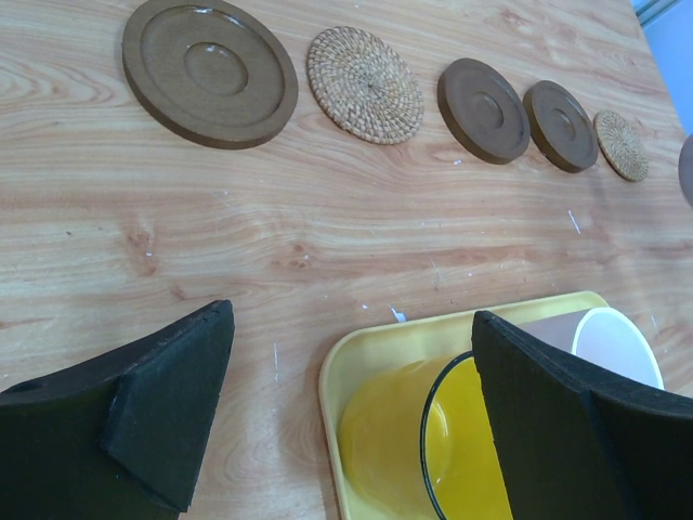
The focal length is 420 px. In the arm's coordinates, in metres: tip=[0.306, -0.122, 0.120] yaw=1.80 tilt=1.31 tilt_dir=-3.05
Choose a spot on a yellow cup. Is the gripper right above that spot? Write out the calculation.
Yellow cup: at (417, 450)
Where the gripper would land: (263, 362)
Error right in the picture ~ 0.047 m
Error up in the picture ~ -0.043 m
Picture right, in the arm's axes = (cos(yaw), sin(yaw)) = (cos(1.80), sin(1.80)) = (-0.227, 0.974)
Picture up, in the arm's axes = (-sin(yaw), cos(yaw)) = (-0.974, -0.227)
Move = error right * picture right + error up * picture up = 0.047 * (-0.227, 0.974) + (-0.043) * (-0.974, -0.227) = (0.031, 0.056) m
Goal = tip + move = (0.306, -0.122) + (0.031, 0.056) = (0.337, -0.066) m
Distance to move = sqrt(0.031**2 + 0.056**2) = 0.064 m
Lined up (within 0.02 m)? 0.064 >= 0.02, so no
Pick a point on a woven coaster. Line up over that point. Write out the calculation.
Woven coaster: at (364, 87)
Where the gripper would land: (263, 362)
Error right in the picture ~ 0.054 m
Error up in the picture ~ 0.221 m
Picture right, in the arm's axes = (cos(yaw), sin(yaw)) = (cos(1.80), sin(1.80)) = (-0.227, 0.974)
Picture up, in the arm's axes = (-sin(yaw), cos(yaw)) = (-0.974, -0.227)
Move = error right * picture right + error up * picture up = 0.054 * (-0.227, 0.974) + 0.221 * (-0.974, -0.227) = (-0.228, 0.002) m
Goal = tip + move = (0.306, -0.122) + (-0.228, 0.002) = (0.078, -0.120) m
Distance to move = sqrt((-0.228)**2 + 0.002**2) = 0.228 m
Already lined up (within 0.02 m)? 0.228 >= 0.02, so no
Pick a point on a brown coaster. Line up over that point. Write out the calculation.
Brown coaster: at (208, 69)
Where the gripper would land: (263, 362)
Error right in the picture ~ -0.061 m
Error up in the picture ~ 0.179 m
Picture right, in the arm's axes = (cos(yaw), sin(yaw)) = (cos(1.80), sin(1.80)) = (-0.227, 0.974)
Picture up, in the arm's axes = (-sin(yaw), cos(yaw)) = (-0.974, -0.227)
Move = error right * picture right + error up * picture up = -0.061 * (-0.227, 0.974) + 0.179 * (-0.974, -0.227) = (-0.160, -0.100) m
Goal = tip + move = (0.306, -0.122) + (-0.160, -0.100) = (0.146, -0.222) m
Distance to move = sqrt((-0.160)**2 + (-0.100)**2) = 0.189 m
Already lined up (within 0.02 m)? 0.189 >= 0.02, so no
